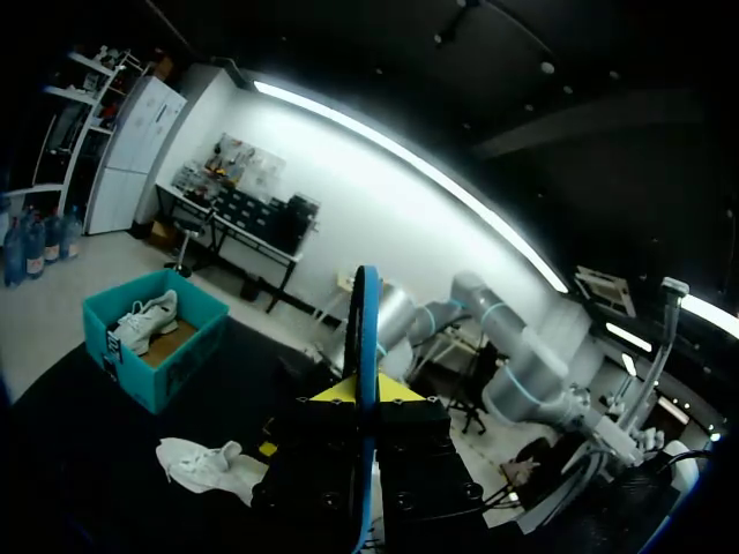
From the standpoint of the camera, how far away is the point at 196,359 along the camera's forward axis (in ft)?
1.721

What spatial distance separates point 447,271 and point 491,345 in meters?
1.216

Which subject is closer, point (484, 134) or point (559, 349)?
point (484, 134)

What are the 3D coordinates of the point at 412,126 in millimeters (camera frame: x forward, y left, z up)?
(2622, -544, 2007)

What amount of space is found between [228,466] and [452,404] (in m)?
3.261

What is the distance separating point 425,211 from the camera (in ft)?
10.390

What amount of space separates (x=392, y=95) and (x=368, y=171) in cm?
113.8

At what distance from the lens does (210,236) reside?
285.4cm

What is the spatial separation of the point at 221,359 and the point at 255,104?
359.1cm

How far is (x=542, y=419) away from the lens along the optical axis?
38.7 centimetres

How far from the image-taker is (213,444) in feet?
1.228

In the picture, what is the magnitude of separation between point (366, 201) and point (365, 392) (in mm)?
3136

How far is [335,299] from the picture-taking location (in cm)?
310.2

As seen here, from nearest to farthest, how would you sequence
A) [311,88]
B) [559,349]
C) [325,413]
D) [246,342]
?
1. [325,413]
2. [246,342]
3. [311,88]
4. [559,349]

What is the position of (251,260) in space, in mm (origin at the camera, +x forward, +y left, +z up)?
(3023, 1613, 313)

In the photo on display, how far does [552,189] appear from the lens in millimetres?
2526

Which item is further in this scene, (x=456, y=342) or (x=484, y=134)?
(x=456, y=342)

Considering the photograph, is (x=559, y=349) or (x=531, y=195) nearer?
(x=531, y=195)

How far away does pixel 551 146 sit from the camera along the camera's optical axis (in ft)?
5.935

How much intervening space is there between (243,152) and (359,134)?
1.617 meters

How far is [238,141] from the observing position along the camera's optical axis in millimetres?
2605

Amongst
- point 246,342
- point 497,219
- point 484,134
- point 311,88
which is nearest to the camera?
point 246,342

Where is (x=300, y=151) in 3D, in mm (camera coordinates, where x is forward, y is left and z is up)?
(2777, 910, 1726)
